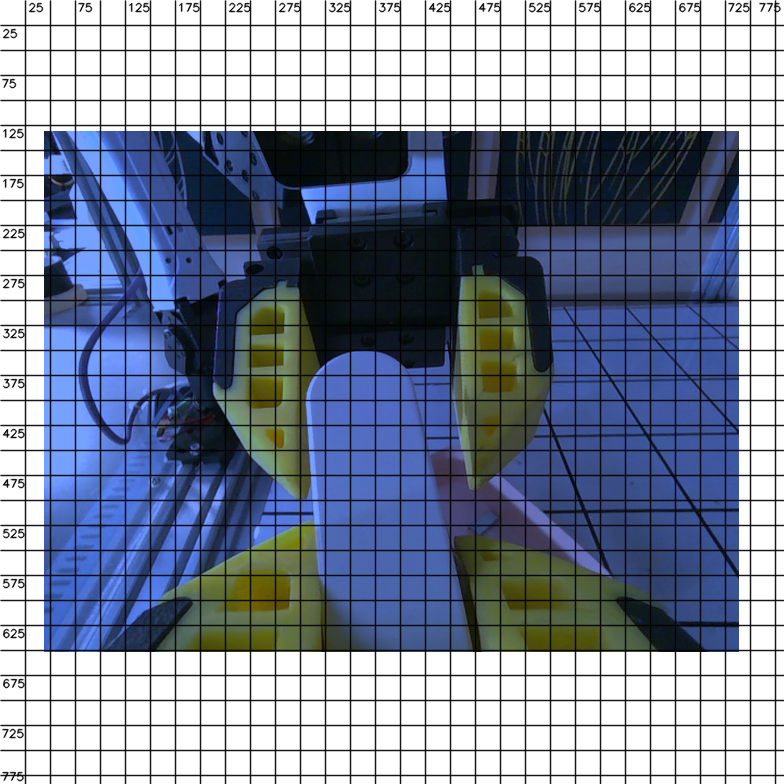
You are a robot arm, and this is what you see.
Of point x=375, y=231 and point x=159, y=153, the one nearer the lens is point x=375, y=231.
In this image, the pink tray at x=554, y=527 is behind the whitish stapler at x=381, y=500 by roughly 25.6 centimetres.
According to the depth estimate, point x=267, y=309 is 13.6 centimetres from the camera.
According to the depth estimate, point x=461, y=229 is 14.5 centimetres from the camera.
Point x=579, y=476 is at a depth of 42.3 centimetres.
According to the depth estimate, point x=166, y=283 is 39.5 centimetres from the camera.
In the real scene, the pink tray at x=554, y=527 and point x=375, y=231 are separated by 27.7 centimetres, point to point.
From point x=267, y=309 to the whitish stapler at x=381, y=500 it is 8.6 centimetres.
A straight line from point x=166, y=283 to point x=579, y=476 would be 43.8 centimetres long.
